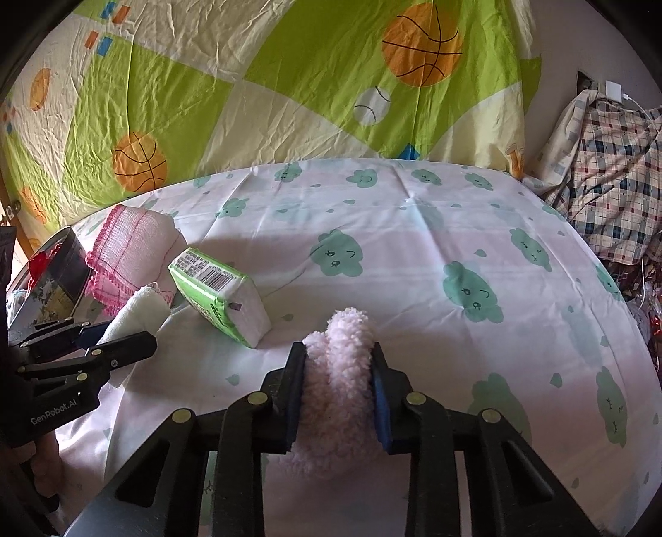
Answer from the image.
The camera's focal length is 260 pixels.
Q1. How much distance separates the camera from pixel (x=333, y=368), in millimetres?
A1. About 102 mm

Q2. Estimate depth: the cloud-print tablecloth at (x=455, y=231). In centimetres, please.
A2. About 23 cm

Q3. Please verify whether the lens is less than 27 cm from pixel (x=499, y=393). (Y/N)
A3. Y

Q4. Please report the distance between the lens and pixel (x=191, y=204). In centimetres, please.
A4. About 34 cm

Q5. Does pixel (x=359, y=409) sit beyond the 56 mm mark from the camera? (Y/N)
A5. Y

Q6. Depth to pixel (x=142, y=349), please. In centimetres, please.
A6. About 13 cm

